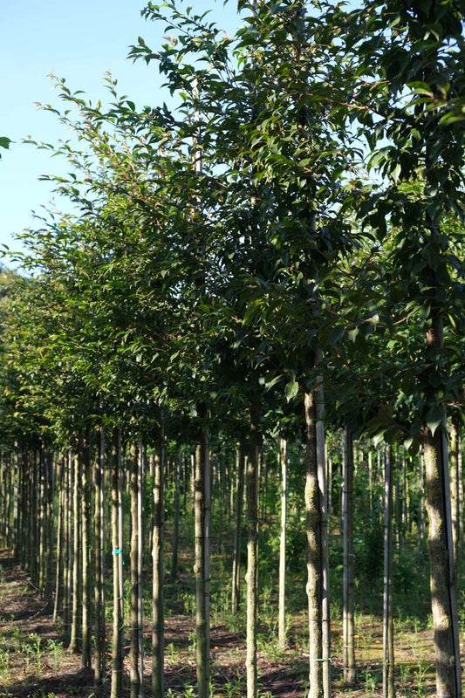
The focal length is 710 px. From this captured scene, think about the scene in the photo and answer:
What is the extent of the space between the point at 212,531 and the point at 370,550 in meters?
11.4

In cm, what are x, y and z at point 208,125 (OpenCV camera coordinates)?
(-18, -167, 529)

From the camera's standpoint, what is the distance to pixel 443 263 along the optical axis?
327 cm

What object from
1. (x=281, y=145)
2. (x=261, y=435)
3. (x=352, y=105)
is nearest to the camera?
(x=352, y=105)

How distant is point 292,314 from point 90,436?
8743mm

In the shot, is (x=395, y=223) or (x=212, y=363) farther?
(x=212, y=363)

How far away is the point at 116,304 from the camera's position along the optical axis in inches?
263

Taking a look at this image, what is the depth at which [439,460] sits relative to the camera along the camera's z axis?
3.31 metres

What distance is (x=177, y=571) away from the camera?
20.4 metres

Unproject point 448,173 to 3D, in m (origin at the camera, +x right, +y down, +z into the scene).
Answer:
(0.97, -0.79, 3.19)

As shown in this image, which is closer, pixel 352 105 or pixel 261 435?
pixel 352 105

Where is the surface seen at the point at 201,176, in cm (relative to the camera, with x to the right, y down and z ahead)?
(-24, -135, 557)

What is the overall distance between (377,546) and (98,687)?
25.3 feet

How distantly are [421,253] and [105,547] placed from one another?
74.2ft

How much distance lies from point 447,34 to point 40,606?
17.6 m

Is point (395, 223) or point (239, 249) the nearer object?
point (395, 223)

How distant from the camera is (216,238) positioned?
5961 millimetres

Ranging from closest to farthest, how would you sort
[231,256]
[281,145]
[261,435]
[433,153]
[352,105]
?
[433,153]
[352,105]
[281,145]
[231,256]
[261,435]

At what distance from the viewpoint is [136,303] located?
662 centimetres

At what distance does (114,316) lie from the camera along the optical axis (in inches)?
253

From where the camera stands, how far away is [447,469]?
327 cm

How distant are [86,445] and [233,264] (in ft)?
23.3

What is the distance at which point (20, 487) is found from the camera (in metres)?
28.7
